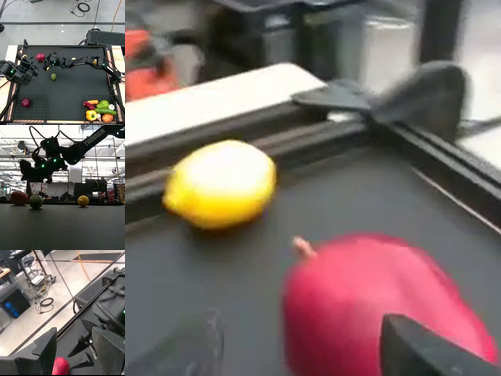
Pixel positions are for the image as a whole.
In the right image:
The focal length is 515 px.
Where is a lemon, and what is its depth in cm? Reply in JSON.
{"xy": [221, 182], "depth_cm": 30.9}
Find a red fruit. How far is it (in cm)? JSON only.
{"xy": [345, 324], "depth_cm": 19.0}
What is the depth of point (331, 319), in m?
0.192
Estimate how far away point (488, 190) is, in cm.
31.2
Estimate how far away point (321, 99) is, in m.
0.413
